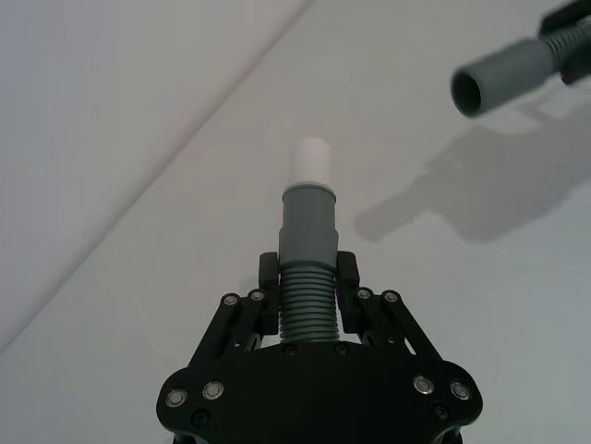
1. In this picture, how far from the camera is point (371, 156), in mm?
328
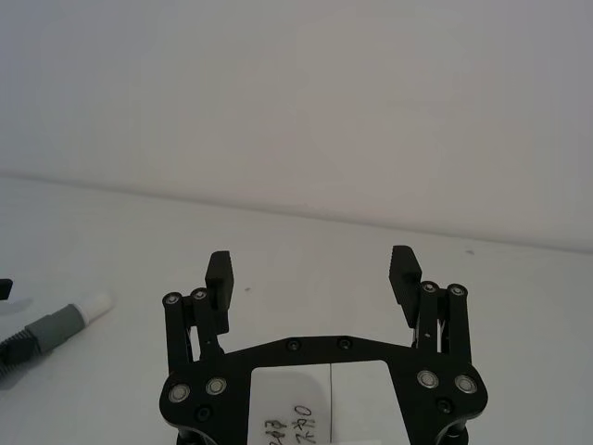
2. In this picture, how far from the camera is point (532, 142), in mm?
414
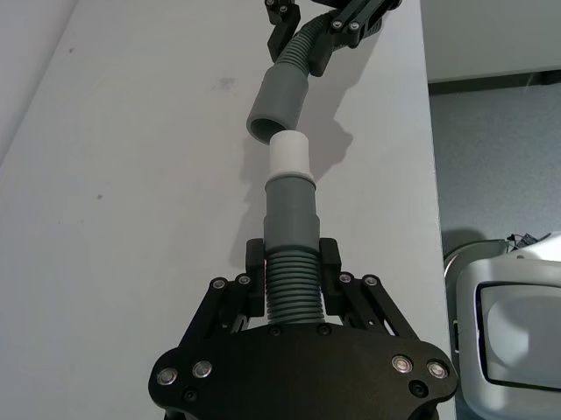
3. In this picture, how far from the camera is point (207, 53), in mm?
427
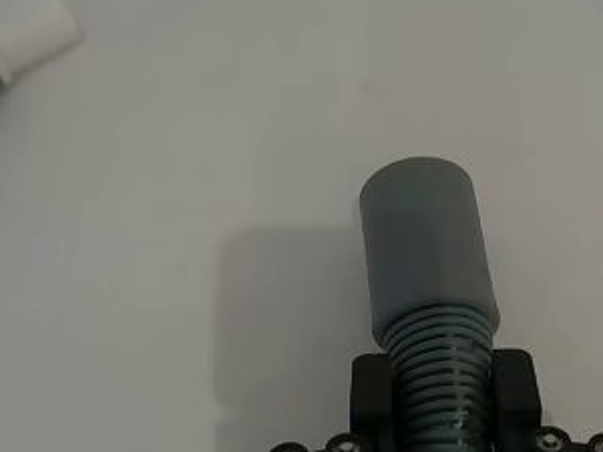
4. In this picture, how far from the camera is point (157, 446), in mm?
179
